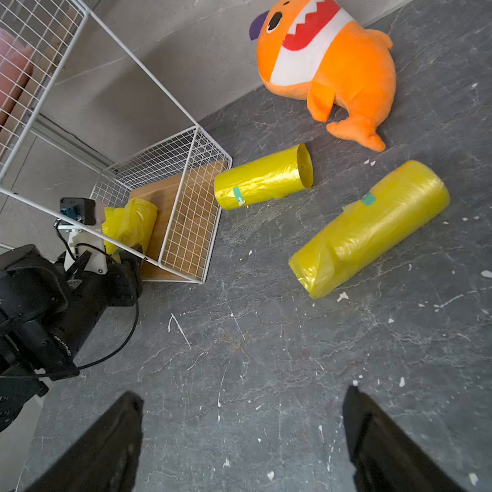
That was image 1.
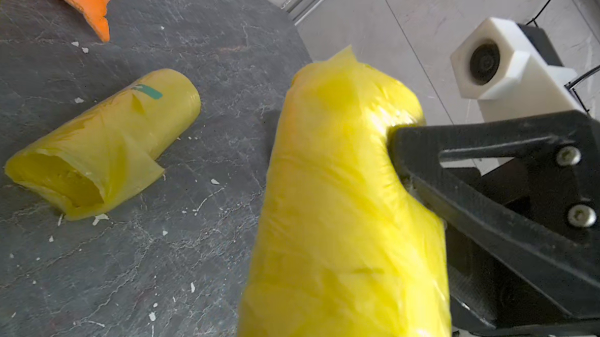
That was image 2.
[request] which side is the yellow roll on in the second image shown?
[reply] left
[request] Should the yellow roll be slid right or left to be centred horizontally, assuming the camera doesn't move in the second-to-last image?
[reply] left
